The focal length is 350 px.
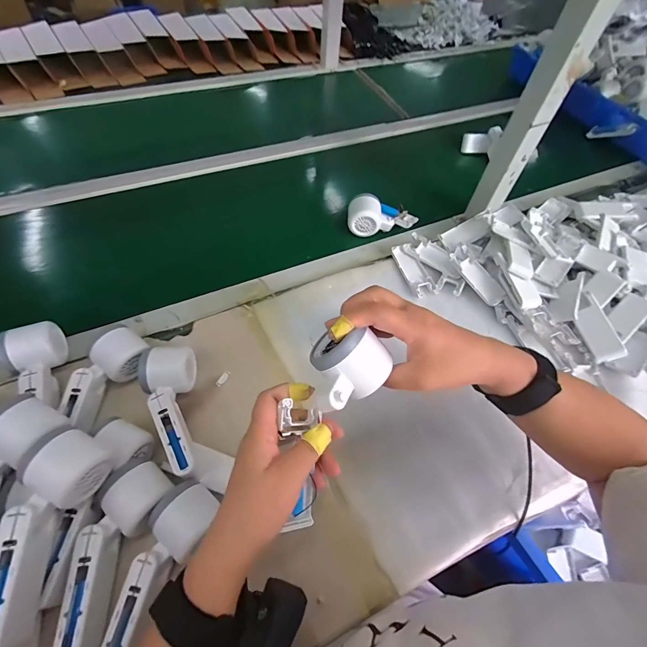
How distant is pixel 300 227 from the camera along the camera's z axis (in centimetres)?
95.1

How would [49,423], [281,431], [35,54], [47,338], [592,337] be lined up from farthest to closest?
[35,54], [592,337], [47,338], [49,423], [281,431]

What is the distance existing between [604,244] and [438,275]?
0.28 meters

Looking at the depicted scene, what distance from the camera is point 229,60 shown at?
89.0 cm

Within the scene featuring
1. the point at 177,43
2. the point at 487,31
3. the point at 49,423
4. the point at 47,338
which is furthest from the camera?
the point at 487,31

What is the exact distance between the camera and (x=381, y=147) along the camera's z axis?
817 mm

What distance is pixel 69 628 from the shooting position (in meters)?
0.29

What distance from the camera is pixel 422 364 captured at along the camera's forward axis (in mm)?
293

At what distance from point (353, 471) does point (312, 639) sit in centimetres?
15.6

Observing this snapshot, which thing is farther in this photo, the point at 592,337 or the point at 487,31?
the point at 487,31

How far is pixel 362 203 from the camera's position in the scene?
2.010ft

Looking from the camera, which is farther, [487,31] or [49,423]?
[487,31]

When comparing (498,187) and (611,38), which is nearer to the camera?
(498,187)

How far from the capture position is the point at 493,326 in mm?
540

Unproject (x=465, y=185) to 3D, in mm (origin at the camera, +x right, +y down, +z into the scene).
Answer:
(329, -320, 806)

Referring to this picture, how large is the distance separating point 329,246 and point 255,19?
24.55 inches

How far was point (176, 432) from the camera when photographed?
378mm

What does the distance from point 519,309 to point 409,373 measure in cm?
31.6

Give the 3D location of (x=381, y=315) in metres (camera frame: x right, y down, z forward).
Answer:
(0.047, -0.006, 0.281)

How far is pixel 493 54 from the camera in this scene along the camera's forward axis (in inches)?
41.06

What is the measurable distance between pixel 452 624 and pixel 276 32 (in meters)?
1.22

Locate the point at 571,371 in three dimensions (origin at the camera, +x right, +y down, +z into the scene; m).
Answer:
(0.349, 0.067, 0.491)

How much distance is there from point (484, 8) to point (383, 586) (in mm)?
1602
